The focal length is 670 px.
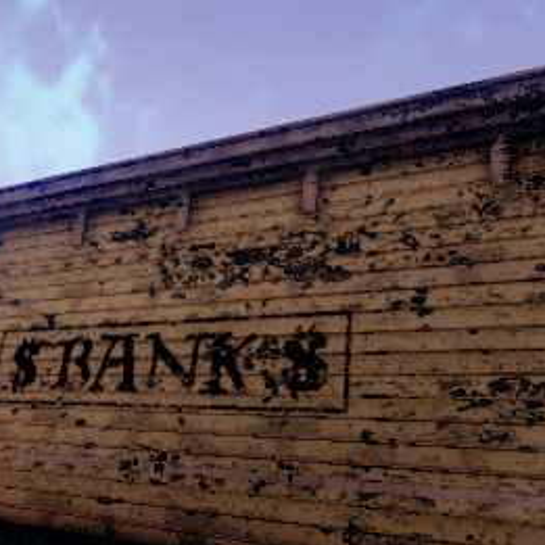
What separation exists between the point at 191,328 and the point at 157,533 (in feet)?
7.37

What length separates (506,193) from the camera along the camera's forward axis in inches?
272

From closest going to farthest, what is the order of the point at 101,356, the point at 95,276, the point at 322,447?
the point at 322,447 → the point at 101,356 → the point at 95,276

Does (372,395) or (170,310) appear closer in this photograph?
(372,395)

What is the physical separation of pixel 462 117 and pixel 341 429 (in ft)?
10.9

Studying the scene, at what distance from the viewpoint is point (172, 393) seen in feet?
24.6

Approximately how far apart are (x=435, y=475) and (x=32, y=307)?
221 inches

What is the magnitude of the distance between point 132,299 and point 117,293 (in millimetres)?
268

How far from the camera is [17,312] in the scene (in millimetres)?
9014

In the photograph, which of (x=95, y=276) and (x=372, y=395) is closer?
(x=372, y=395)

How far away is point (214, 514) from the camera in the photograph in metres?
6.77

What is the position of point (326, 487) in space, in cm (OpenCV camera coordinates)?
(45, 200, 643)

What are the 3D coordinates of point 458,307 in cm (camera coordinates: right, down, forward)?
(166, 33, 666)

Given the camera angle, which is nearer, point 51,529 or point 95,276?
point 51,529

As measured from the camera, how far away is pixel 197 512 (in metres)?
6.84

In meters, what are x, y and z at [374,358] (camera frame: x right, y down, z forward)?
(0.93, 0.83, 6.78)

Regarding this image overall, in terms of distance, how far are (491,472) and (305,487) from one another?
63.6 inches

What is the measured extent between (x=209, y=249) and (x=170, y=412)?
6.54ft

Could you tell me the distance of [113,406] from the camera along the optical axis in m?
7.74

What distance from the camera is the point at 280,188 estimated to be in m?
8.00

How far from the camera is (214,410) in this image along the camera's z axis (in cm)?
721

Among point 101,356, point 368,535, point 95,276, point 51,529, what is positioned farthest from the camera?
point 95,276

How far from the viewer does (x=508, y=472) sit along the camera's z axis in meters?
5.95
